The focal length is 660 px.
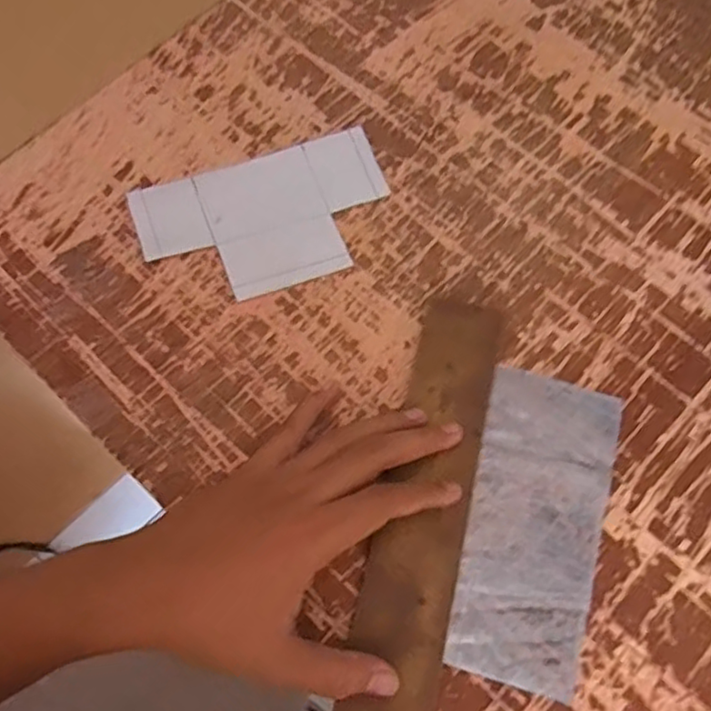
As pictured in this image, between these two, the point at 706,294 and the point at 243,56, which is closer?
the point at 706,294

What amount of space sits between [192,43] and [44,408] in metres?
0.983

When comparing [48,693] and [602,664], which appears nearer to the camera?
[602,664]

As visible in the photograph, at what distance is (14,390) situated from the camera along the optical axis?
1.270m

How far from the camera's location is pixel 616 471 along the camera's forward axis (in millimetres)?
385

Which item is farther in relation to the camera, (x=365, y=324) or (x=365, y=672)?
(x=365, y=324)

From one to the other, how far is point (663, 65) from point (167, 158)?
0.403 m

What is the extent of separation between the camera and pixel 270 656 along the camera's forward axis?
30.9cm

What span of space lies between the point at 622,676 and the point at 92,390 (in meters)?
0.332

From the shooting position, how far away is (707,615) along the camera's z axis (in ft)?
1.162

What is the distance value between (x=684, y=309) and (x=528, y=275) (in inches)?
4.11

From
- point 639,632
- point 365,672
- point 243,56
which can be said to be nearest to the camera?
point 365,672

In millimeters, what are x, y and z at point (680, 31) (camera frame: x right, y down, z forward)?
(275, -274, 559)

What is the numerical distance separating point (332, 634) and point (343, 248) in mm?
239

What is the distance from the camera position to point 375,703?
326mm

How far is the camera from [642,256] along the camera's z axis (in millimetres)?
455

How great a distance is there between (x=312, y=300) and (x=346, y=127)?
0.151m

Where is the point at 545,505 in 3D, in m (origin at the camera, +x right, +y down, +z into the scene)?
(0.107, 0.085, 0.373)

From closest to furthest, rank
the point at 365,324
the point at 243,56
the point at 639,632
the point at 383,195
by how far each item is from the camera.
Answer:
the point at 639,632 < the point at 365,324 < the point at 383,195 < the point at 243,56

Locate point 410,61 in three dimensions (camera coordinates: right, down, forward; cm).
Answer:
(4.4, -23.4, 52.6)

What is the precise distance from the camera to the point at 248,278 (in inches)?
16.98

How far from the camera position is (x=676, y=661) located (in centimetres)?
34.3

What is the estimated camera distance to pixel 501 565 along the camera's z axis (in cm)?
35.9
